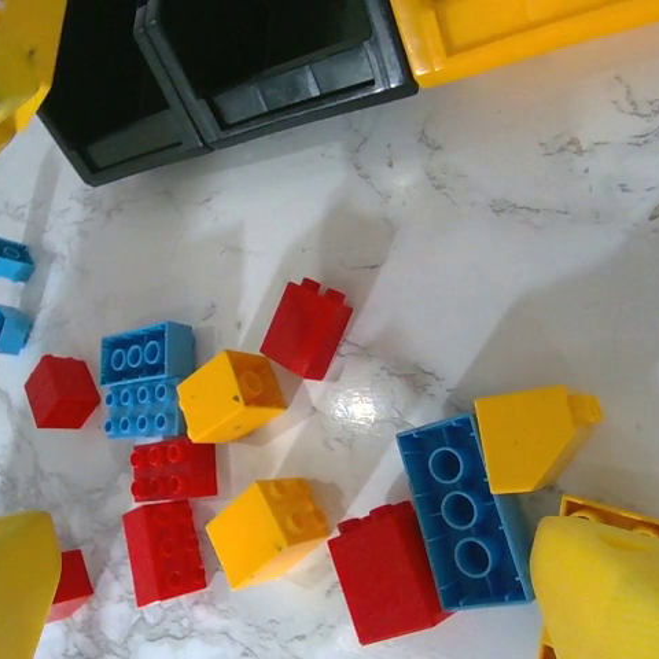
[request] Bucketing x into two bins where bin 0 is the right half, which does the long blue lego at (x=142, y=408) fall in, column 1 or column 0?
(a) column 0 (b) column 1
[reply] (b)
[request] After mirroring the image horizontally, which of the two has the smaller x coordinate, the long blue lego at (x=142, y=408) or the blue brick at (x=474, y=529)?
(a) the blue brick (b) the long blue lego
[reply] (a)
